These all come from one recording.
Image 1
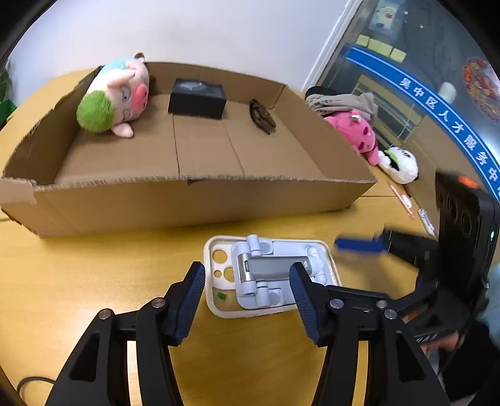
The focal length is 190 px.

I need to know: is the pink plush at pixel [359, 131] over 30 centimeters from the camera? yes
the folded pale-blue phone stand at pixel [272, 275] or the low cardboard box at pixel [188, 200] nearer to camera low cardboard box
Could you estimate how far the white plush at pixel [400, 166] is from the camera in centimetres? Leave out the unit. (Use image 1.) 49.6
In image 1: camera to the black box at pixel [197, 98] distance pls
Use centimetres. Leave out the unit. 27.8
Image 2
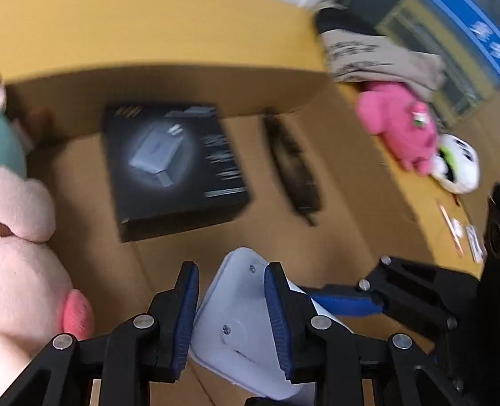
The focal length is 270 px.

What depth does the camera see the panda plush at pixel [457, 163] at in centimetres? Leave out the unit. 52.2
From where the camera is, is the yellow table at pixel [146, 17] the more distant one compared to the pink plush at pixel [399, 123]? no
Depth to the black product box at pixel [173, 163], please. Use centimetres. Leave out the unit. 17.6
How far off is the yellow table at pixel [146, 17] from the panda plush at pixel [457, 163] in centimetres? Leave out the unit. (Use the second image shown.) 71.9
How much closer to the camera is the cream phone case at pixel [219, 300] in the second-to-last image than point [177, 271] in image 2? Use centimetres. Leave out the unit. 4.2
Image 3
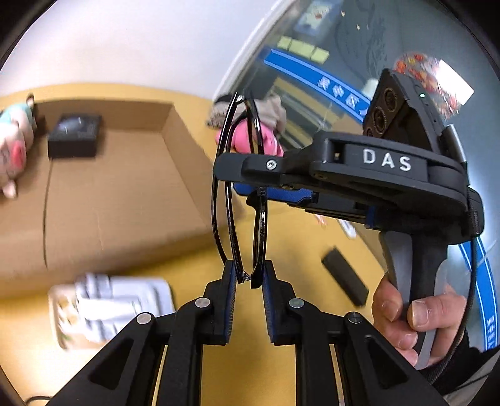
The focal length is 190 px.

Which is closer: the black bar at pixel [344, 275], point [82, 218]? point [82, 218]
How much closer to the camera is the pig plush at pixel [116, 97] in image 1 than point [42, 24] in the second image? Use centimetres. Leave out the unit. 5.9
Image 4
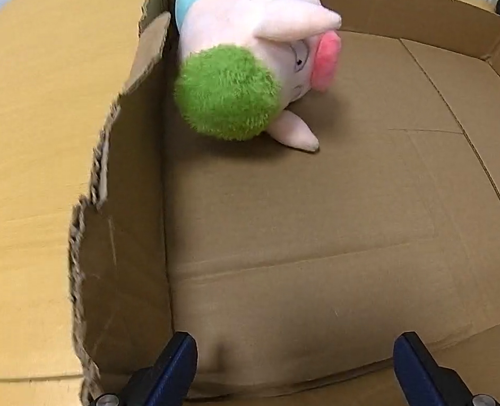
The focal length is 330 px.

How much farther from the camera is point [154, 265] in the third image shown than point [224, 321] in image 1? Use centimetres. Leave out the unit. 7.9
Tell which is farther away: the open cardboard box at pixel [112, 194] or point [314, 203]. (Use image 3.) open cardboard box at pixel [112, 194]
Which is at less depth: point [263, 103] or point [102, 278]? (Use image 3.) point [102, 278]
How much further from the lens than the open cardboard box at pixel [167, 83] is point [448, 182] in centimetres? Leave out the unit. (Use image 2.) 33.8
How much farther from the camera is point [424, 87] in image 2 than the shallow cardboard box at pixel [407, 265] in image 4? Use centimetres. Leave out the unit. 29.0
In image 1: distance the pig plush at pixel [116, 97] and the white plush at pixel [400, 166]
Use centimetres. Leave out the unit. 77.8
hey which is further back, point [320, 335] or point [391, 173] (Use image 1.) point [391, 173]
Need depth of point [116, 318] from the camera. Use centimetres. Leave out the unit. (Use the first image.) 6.4
